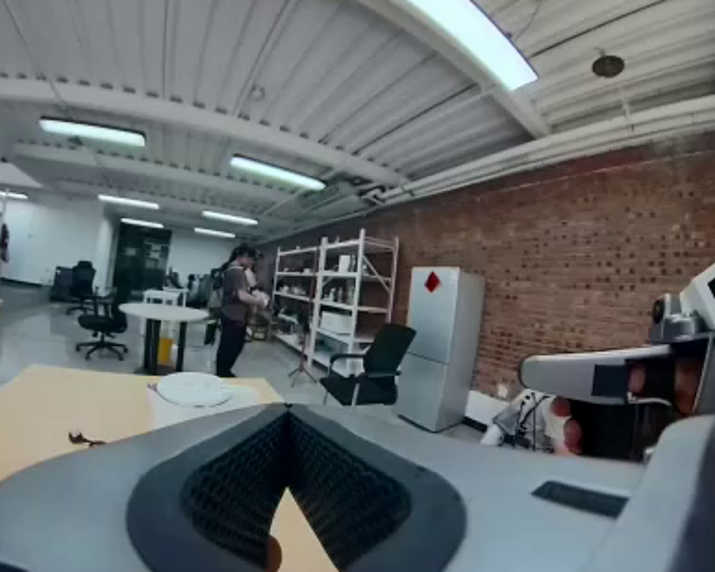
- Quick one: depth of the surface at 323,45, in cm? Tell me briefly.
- The distance from the camera to the surface at 323,45 is 159.6 centimeters.
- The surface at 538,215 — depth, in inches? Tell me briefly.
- The distance between the lens and the surface at 538,215 is 100.5 inches.
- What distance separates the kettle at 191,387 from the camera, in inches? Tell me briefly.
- The camera is separated from the kettle at 191,387 by 15.8 inches.
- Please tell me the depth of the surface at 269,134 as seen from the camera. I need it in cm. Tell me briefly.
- The distance from the camera to the surface at 269,134 is 265.0 centimeters.
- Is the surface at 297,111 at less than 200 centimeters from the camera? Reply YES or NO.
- NO.
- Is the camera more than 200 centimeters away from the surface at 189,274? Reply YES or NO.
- YES.
